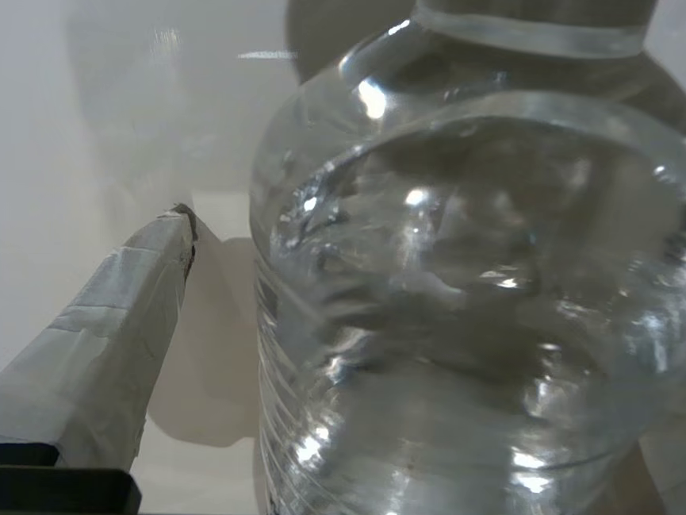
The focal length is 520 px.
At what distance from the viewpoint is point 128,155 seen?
128mm

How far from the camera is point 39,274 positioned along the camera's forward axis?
14.6 centimetres

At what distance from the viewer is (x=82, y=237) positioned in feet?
0.459

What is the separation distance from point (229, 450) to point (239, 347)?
54mm

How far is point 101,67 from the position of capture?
0.116 m

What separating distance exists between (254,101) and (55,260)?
74 mm

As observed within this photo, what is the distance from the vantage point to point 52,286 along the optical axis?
0.487 ft

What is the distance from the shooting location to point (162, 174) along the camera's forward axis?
132mm

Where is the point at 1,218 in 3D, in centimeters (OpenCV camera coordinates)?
(-9.2, -1.0, 13.6)

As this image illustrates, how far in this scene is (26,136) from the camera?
124 millimetres

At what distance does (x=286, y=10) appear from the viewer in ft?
0.369

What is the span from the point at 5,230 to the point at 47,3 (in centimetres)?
6.2

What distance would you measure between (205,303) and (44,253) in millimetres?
46

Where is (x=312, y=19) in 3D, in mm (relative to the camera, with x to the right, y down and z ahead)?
(-7, -53, 115)

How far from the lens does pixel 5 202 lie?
0.438 ft

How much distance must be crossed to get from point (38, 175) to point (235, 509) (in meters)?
0.155

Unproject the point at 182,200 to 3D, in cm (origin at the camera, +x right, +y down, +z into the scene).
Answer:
(-4.3, -1.5, 13.7)

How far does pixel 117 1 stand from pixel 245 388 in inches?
4.79
